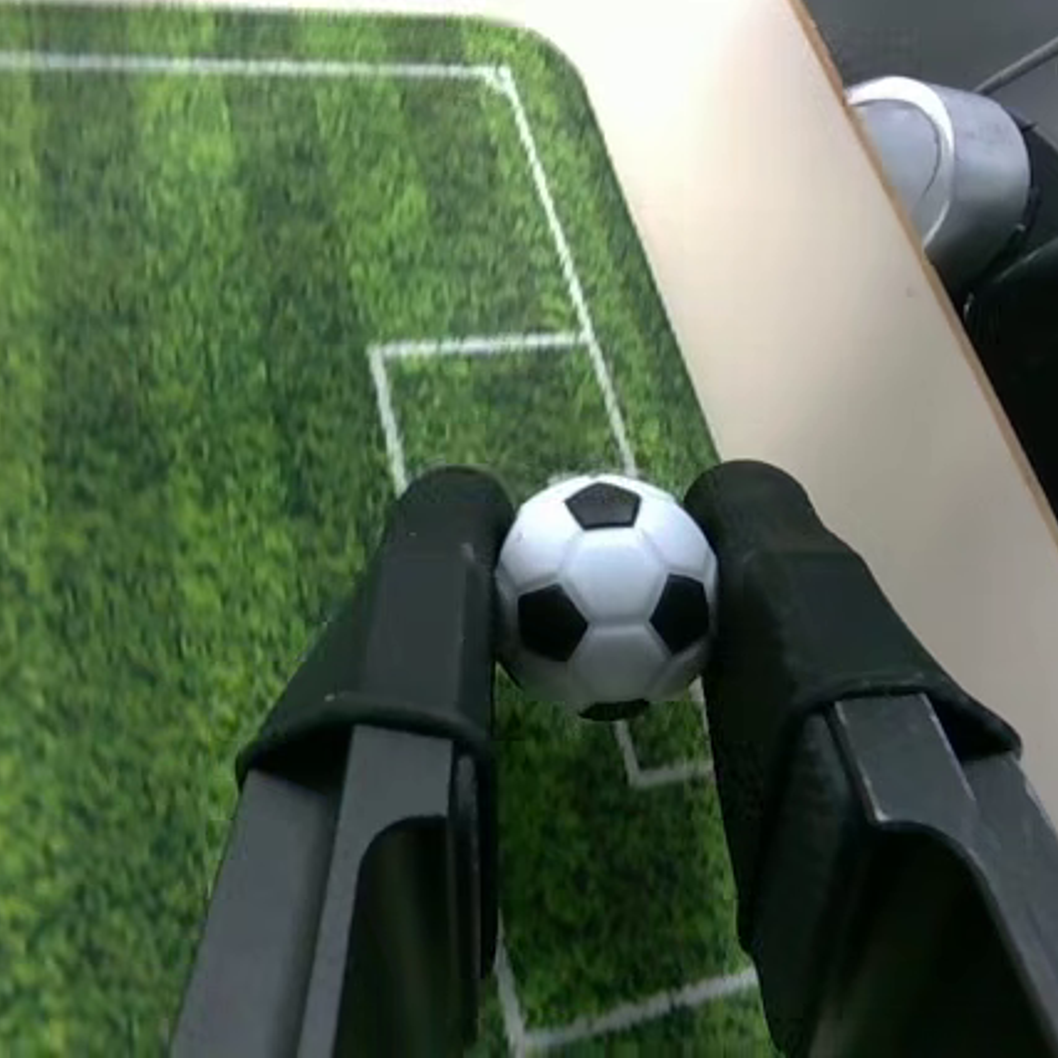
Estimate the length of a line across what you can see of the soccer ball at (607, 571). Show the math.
True size: about 2.2 cm
Edge pixels: (607, 474), (607, 717)
Apparent size = 717 - 474 = 243 px
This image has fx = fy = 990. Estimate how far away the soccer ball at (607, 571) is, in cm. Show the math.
Distance from the camera = focal length * true size / apparent size = 990 * 2.2 / 243 = 9.0 cm
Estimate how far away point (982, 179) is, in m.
0.332
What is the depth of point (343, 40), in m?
0.151
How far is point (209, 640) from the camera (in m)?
0.106
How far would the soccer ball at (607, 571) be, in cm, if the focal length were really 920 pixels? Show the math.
Distance from the camera = focal length * true size / apparent size = 920 * 2.2 / 243 = 8.3 cm
